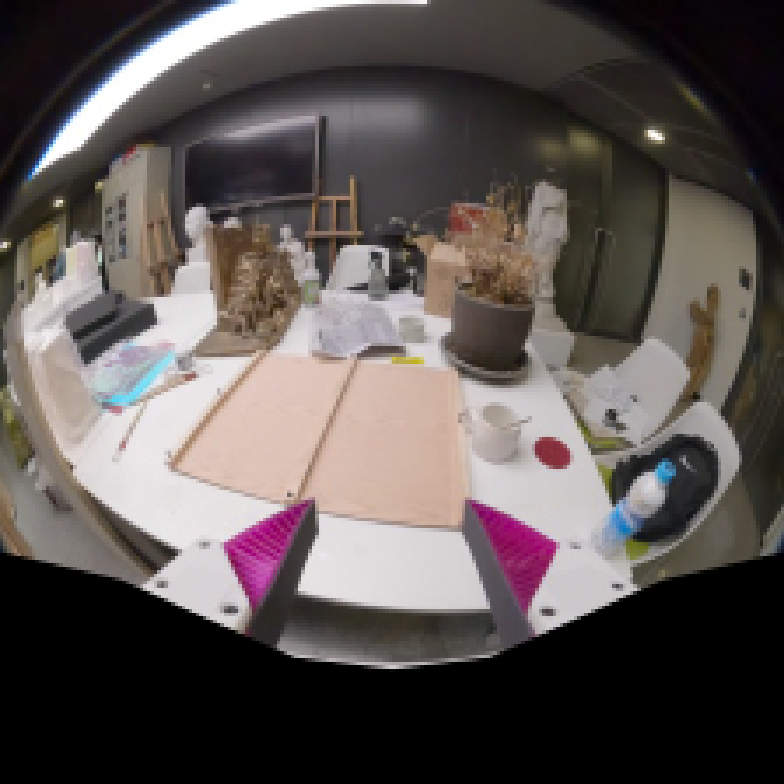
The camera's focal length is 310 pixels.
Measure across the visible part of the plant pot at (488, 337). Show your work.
Physical span ≈ 19.4 cm
Opposite edges: (451, 319), (522, 341)
Span in pixels = √((522 - 451)² + (341 - 319)²) = 74 px
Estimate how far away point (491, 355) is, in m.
0.767
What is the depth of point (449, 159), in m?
2.103
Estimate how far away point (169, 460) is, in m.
0.463
